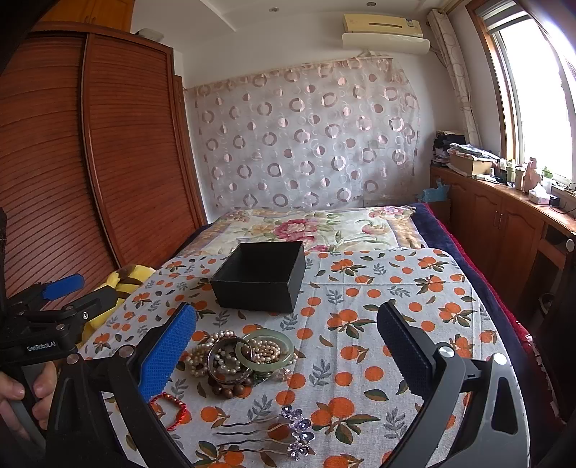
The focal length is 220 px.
[request] How far is the spot at <172, 106> from where the picture was taken, in cm? Reply in plain English.
[reply] It's roughly 110.8 cm from the lens.
[request] Now find how far the spot at <172, 106> is from the spot at <308, 200>. Use cm. Reply in plain English.
[reply] Straight line: 156.7 cm.
[request] Which of the spot at <124, 292> and the spot at <317, 324> is the camera farther from? Reply in plain English.
[reply] The spot at <124, 292> is deeper.
